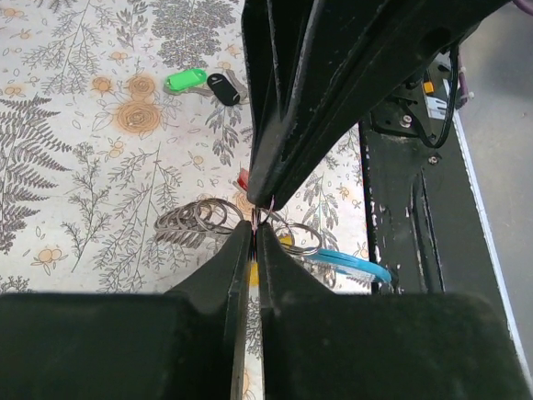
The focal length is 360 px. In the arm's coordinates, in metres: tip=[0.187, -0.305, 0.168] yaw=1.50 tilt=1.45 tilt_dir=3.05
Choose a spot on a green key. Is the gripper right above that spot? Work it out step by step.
Green key: at (188, 78)
Going straight down, the gripper lands at: (252, 228)
Gap right in the picture ~ -0.051 m
Gap up in the picture ~ 0.239 m
Picture right, in the arm's axes = (cos(yaw), sin(yaw)) = (cos(1.50), sin(1.50)) = (0.071, 0.997)
Picture up, in the arm's axes = (-sin(yaw), cos(yaw)) = (-0.997, 0.071)
Move = gap right * picture right + gap up * picture up = -0.051 * (0.071, 0.997) + 0.239 * (-0.997, 0.071) = (-0.242, -0.034) m
Goal = tip + move = (0.187, -0.305) + (-0.242, -0.034) = (-0.055, -0.339) m
Length of the move = sqrt((-0.242)**2 + (-0.034)**2) = 0.244 m
Lined up (within 0.02 m)? 0.244 >= 0.02, so no
